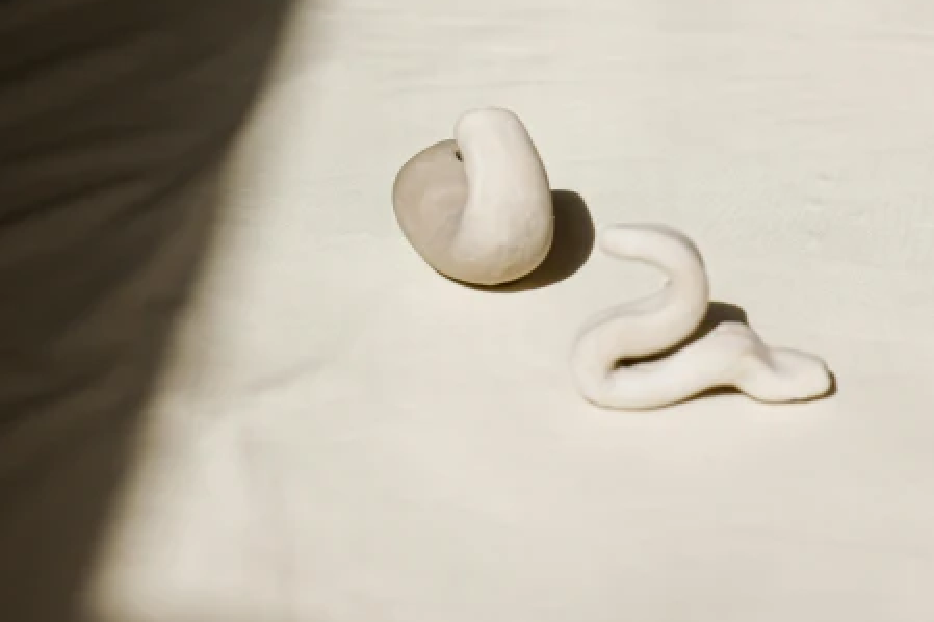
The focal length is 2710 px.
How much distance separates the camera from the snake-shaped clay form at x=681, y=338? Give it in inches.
38.4 inches
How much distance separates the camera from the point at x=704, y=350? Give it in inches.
38.0 inches
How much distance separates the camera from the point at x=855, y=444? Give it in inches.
38.2 inches
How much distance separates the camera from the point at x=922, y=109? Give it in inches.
45.7 inches
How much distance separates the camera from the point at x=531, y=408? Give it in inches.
38.4 inches
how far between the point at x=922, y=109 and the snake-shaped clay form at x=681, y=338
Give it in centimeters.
23.0 centimeters
